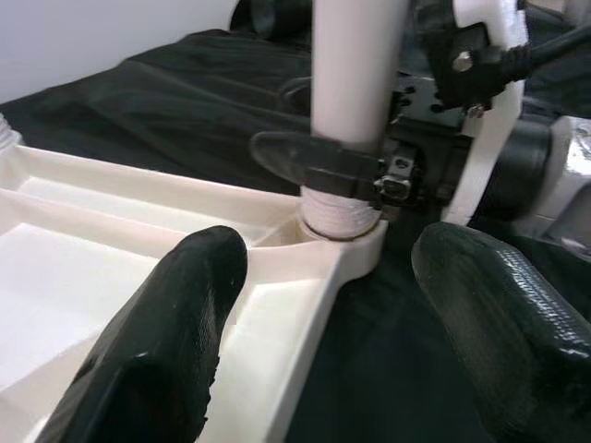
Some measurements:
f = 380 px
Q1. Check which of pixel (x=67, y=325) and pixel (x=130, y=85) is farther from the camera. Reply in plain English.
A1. Pixel (x=130, y=85) is the farther one.

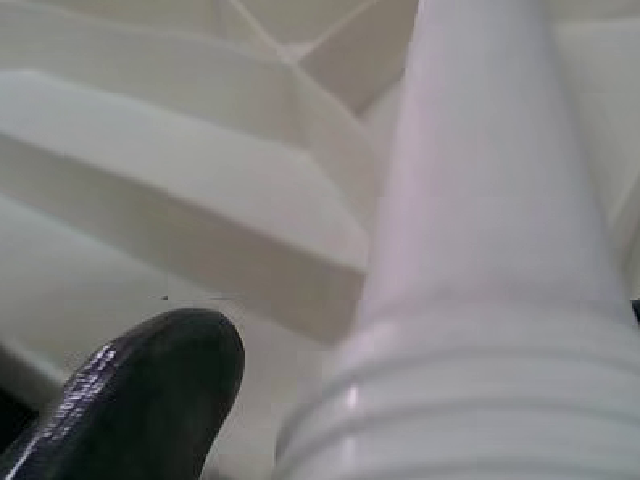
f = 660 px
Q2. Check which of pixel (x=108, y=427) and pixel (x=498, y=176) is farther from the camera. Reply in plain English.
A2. Pixel (x=498, y=176) is the farther one.

